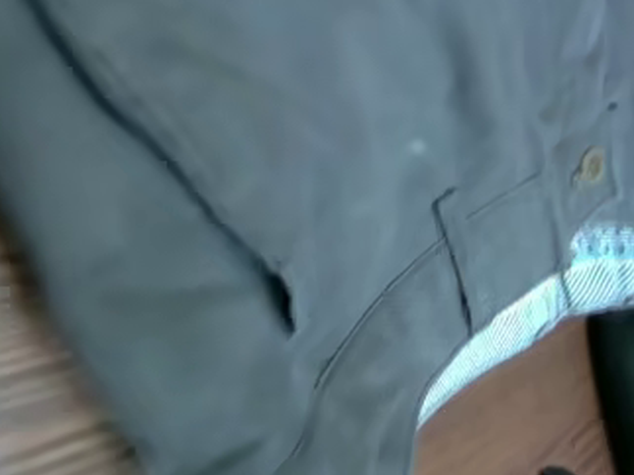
Tell me: the spot at pixel (570, 150) or the shorts at (281, 165), which is nearer the camera?

The shorts at (281, 165) are in front.

Which is nearest the camera out of the spot at pixel (464, 8) and the spot at pixel (195, 42)?

The spot at pixel (195, 42) is in front.

Estimate the camera's range to the spot at pixel (348, 34).

Estimated at 0.181m.

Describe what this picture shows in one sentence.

A slightly blurry close-up shows a grey garment, likely shorts or trousers, with a buttoned waistband, a belt loop, a slanted pocket and a pale patterned inner lining, lying on a brown wood-look surface.

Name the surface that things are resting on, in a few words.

A brown wood-look surface

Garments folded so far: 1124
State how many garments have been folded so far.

So far, 1124 garments have been folded.

